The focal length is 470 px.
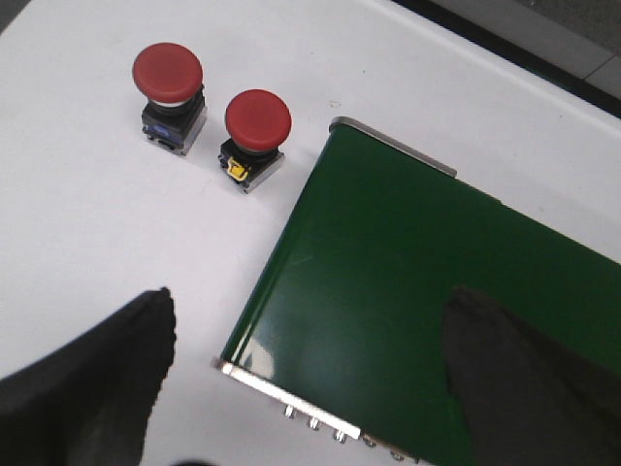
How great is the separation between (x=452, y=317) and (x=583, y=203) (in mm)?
328

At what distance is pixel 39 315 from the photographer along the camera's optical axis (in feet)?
0.946

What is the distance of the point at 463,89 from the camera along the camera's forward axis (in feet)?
1.305

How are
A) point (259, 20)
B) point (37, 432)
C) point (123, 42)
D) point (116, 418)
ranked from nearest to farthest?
1. point (37, 432)
2. point (116, 418)
3. point (123, 42)
4. point (259, 20)

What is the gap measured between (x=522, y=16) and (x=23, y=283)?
40.1 centimetres

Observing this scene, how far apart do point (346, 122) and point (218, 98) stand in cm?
11.6

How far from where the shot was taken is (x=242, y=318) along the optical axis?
24.9cm

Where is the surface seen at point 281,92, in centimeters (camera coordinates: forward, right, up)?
(36.5, -2.3, 9.1)

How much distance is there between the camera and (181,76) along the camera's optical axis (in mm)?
274

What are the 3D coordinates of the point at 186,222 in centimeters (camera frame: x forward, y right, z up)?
(32.2, -8.4, -0.8)

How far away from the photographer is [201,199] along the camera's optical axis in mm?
329

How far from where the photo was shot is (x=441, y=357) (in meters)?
0.258

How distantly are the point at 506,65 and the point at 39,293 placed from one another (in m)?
0.397

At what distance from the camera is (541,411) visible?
0.076 meters

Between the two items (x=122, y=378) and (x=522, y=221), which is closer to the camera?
(x=122, y=378)

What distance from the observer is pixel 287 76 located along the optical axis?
37.1 cm

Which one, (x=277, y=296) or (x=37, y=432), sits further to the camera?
(x=277, y=296)

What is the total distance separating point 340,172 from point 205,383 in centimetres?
15.4

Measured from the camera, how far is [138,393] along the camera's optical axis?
99 millimetres

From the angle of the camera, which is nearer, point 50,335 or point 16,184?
point 50,335

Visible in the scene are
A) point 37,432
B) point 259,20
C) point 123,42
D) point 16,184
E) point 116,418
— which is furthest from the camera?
point 259,20

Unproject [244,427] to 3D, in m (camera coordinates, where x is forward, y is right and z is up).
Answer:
(0.291, -0.041, -0.131)

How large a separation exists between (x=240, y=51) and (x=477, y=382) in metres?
0.326
